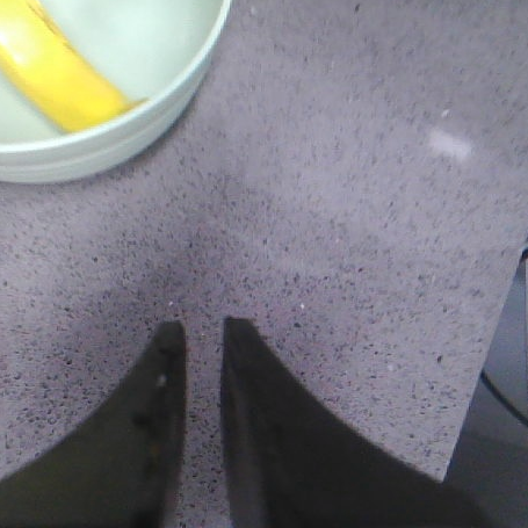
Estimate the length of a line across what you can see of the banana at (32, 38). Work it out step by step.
Physical span ≈ 3.9 cm
Edges: (0, 69), (52, 20)
Apparent span = √((52 − 0)² + (69 − 20)²) = 71 px
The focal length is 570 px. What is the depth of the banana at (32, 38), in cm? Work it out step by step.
Depth = focal length × physical span ÷ apparent span = 570 × 3.9 ÷ 71 = 31.3 cm
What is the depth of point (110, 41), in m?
0.355
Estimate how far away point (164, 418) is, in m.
0.078
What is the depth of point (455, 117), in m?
0.350
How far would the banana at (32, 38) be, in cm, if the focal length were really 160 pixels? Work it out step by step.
Depth = focal length × physical span ÷ apparent span = 160 × 3.9 ÷ 71 = 8.8 cm
